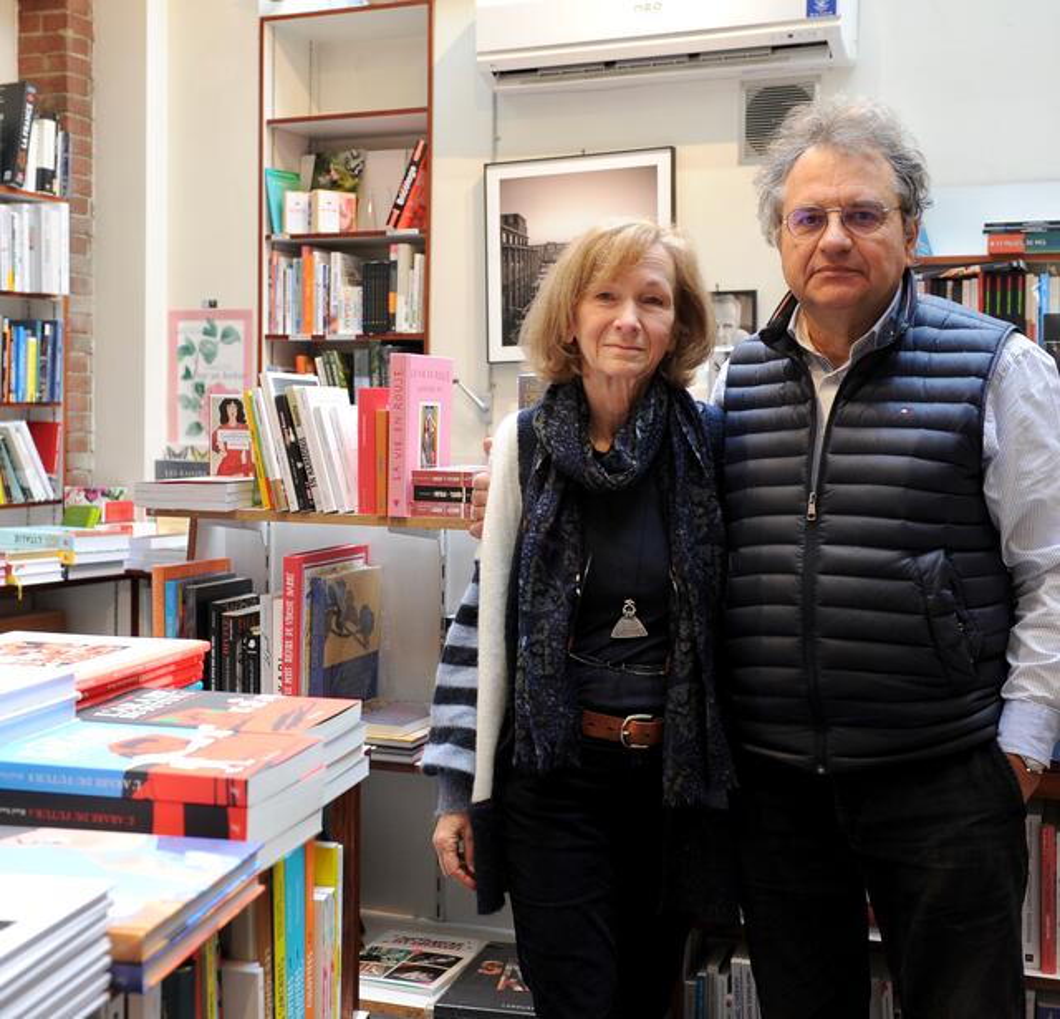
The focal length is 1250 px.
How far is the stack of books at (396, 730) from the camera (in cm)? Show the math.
Edge pixels: (365, 733), (428, 733)
Actual size ≈ 13.8 cm
Size in pixels = 428 − 365 = 63 px
Distance from the camera = focal length × actual size / size in pixels = 1250 × 13.8 / 63 = 273.8 cm
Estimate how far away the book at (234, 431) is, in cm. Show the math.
Edge pixels: (229, 395), (232, 477)
Actual size ≈ 19.3 cm
Size in pixels = √((232 − 229)² + (477 − 395)²) = 82 px
Distance from the camera = focal length × actual size / size in pixels = 1250 × 19.3 / 82 = 294.2 cm
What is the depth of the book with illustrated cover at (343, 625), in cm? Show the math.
Edge pixels: (348, 568), (347, 699)
Actual size ≈ 29.4 cm
Size in pixels = √((348 − 347)² + (699 − 568)²) = 131 px
Distance from the camera = focal length × actual size / size in pixels = 1250 × 29.4 / 131 = 280.5 cm
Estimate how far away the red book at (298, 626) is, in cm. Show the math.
Edge pixels: (304, 550), (302, 694)
Actual size ≈ 31.9 cm
Size in pixels = √((304 − 302)² + (694 − 550)²) = 144 px
Distance from the camera = focal length × actual size / size in pixels = 1250 × 31.9 / 144 = 276.9 cm
